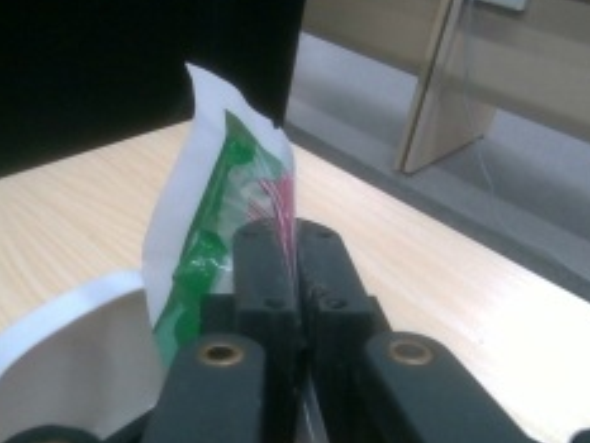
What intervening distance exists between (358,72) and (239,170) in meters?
2.585

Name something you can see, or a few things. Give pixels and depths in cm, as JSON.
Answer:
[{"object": "white container", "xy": [62, 370], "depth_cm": 14.9}]

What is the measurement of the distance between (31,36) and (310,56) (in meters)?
2.055

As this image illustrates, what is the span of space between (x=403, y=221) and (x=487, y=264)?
0.083 meters

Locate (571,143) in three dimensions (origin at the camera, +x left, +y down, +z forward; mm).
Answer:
(-1167, -335, 2501)

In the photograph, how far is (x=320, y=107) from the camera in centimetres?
239.1

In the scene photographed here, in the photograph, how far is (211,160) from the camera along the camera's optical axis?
5.13 inches

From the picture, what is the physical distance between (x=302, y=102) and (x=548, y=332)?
2075 millimetres

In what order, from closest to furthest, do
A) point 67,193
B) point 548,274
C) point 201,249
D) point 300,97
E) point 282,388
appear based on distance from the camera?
1. point 282,388
2. point 201,249
3. point 67,193
4. point 548,274
5. point 300,97

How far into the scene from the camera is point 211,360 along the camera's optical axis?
2.70 inches

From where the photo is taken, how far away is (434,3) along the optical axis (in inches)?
66.47

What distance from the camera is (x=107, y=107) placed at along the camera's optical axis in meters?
1.017

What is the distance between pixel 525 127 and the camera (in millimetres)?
2550

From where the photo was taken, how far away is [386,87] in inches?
98.63

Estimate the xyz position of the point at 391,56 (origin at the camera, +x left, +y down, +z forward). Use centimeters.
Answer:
(-30.8, -53.7, 184.9)

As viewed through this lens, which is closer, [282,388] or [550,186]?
[282,388]

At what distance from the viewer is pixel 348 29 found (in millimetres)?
1911

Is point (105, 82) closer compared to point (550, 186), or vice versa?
point (105, 82)
